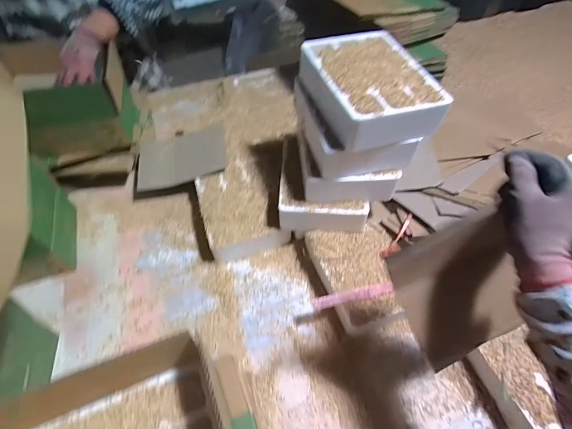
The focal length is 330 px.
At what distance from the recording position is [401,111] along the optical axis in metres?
0.527

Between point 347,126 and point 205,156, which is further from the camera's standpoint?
point 205,156

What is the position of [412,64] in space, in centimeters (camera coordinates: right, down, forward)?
(23.5, -28.0, 61.7)

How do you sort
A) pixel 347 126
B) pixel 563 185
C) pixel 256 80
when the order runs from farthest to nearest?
pixel 256 80 > pixel 347 126 > pixel 563 185

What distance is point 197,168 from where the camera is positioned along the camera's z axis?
85.9cm

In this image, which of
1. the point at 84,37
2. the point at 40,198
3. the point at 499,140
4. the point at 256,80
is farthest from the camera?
the point at 256,80

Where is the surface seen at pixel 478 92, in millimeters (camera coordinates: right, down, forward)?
(610, -388, 1052)

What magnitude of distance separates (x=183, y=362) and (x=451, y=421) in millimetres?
481

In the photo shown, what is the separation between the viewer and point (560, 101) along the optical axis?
108.4 cm

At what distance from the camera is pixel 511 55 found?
1.257 meters

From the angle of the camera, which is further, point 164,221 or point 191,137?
point 191,137

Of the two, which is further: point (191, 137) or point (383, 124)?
point (191, 137)

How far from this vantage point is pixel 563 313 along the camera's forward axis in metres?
0.300

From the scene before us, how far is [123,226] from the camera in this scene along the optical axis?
0.831 meters

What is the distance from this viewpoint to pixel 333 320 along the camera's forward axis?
671 mm

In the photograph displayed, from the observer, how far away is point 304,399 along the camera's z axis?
0.596 meters

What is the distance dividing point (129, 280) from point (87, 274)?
10.1 centimetres

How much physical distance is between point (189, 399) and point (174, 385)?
0.028m

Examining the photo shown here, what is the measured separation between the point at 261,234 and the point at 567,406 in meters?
0.541

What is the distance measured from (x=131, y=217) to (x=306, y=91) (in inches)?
21.14

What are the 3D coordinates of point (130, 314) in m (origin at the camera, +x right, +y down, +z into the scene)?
(-0.323, 0.207, 0.686)

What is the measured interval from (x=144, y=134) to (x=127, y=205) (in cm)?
22.3

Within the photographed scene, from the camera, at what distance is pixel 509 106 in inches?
39.62
